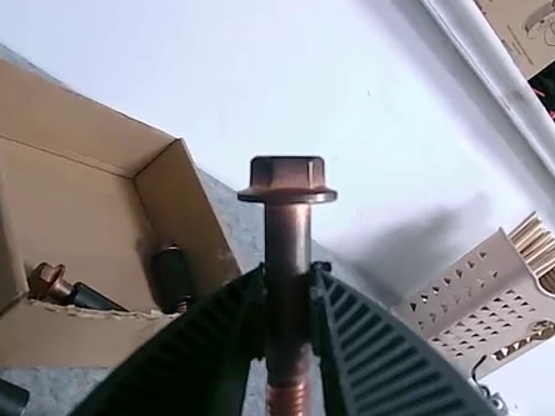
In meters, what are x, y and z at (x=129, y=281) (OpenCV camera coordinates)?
(-0.086, 0.043, 0.336)

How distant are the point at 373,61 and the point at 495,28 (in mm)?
137

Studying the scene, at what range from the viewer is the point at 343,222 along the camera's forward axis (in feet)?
2.016

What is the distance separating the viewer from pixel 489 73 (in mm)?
496

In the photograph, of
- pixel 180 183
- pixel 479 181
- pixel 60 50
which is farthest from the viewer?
pixel 479 181

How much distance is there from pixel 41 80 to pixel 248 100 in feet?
0.657

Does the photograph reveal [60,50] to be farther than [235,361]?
Yes

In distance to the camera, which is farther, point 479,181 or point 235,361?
point 479,181

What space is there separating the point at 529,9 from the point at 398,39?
0.145m

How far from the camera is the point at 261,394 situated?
361mm

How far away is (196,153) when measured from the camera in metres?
0.510

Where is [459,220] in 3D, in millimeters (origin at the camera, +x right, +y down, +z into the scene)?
(216, 15, 660)

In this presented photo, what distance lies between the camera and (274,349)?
0.135 m

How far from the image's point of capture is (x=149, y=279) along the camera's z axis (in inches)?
13.83

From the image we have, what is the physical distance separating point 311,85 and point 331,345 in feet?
1.342

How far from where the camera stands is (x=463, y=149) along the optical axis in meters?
0.585

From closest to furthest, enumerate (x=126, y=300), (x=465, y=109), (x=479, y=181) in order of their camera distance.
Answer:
(x=126, y=300), (x=465, y=109), (x=479, y=181)

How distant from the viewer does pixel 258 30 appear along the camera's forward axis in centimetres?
44.8

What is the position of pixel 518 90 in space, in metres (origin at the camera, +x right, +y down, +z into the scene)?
(0.221, -0.108, 0.508)

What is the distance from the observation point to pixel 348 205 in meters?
0.599

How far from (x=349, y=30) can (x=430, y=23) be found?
73 millimetres

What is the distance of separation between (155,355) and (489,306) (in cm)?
51.9

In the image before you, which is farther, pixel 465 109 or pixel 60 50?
pixel 465 109
